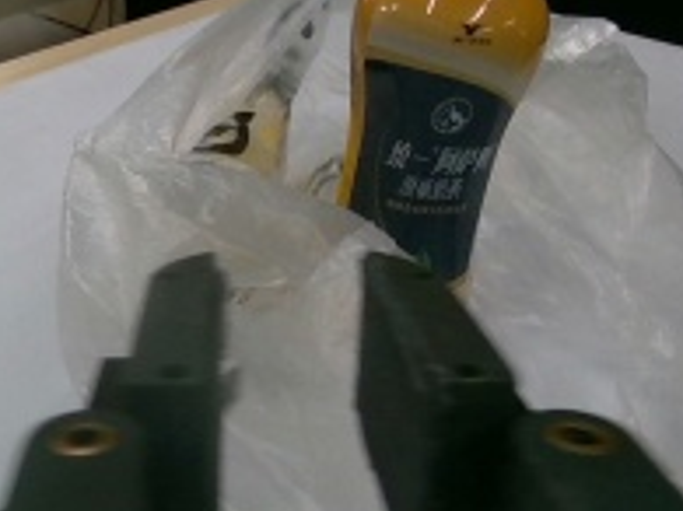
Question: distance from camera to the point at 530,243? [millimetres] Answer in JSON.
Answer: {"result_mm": 337}

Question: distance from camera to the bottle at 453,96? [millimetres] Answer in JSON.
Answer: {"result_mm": 244}

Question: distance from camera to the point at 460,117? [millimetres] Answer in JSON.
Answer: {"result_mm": 249}

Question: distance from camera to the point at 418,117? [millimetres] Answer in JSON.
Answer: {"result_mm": 249}

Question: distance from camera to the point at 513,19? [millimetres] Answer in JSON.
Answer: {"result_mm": 235}

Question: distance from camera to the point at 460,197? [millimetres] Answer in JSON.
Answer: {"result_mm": 269}

